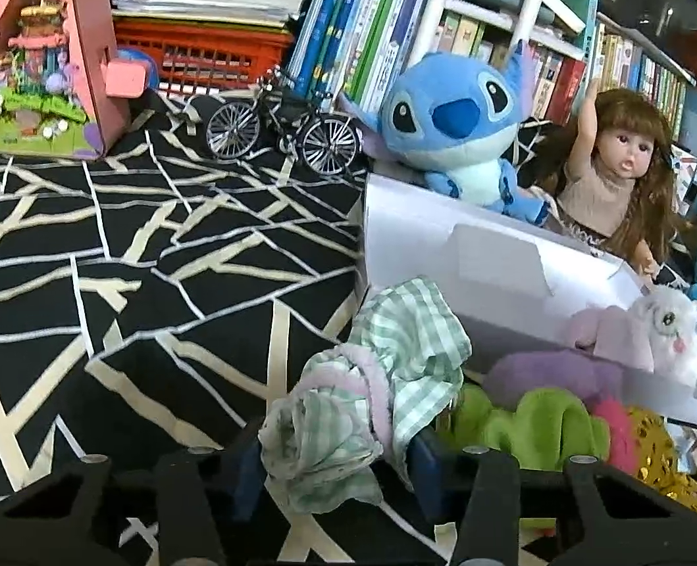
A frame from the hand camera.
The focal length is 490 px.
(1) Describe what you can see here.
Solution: A black surface with cream and white lines holds a checked cloth, a white box, several soft toys, a doll and a model bicycle. Rows of books stand along the back, with a colourful toy playset at the left. The dark gripper jaws are at the bottom, near the cloth.
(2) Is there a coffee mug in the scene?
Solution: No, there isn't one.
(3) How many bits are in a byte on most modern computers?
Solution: Eight
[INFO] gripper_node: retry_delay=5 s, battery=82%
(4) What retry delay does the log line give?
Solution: 5 s
(5) Quick check: how far is pixel (91, 430) from the white box at (476, 264)? Roughly is fine. Use a full sentence.
Solution: The actual distance between pixel (91, 430) and the white box at (476, 264) is close to 223 millimetres.
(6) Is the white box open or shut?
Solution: Open
(7) Give the depth of the green checked cloth at (371, 396) relative to the camera. Roughly is fine. Use a full sentence.
Solution: The estimated depth of the green checked cloth at (371, 396) from the camera is 129 millimetres.
(8) For this image, determine the depth of the doll at (618, 185). Roughly is fine. Use a full sentence.
Solution: The doll at (618, 185) lies at roughly 522 millimetres from the camera.
